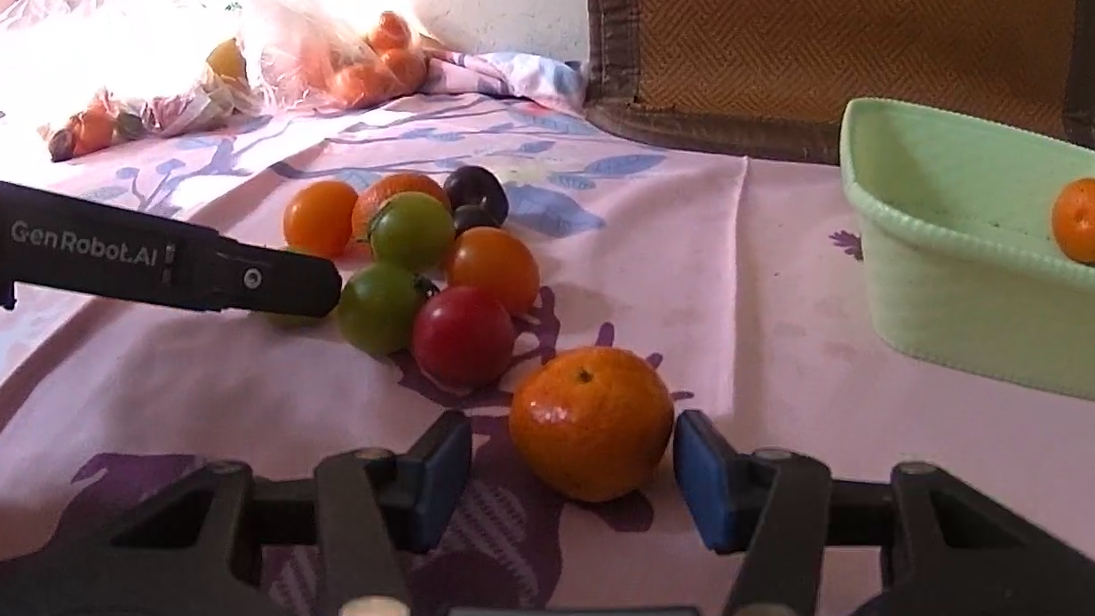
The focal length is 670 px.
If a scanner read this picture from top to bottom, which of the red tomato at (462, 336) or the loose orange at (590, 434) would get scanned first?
the red tomato
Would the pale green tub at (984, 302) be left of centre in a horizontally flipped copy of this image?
yes
